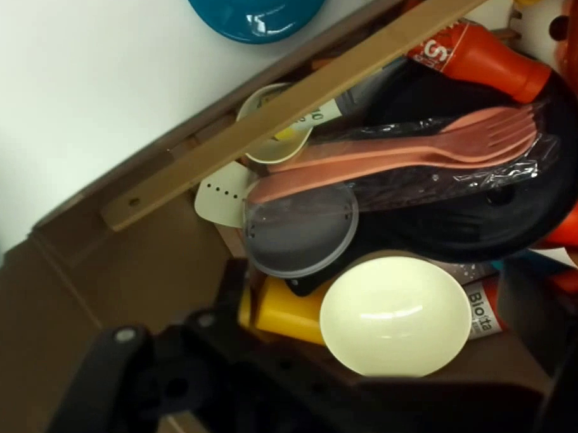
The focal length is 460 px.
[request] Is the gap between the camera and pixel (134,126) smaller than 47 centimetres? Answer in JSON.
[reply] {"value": true}
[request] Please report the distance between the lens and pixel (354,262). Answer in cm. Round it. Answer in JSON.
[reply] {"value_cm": 26}
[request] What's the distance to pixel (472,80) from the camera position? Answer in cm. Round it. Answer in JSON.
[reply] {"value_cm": 25}
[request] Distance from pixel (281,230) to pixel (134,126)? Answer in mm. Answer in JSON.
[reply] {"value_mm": 150}
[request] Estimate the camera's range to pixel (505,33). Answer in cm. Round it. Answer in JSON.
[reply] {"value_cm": 25}
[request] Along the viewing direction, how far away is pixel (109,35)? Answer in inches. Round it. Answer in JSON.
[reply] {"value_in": 13}
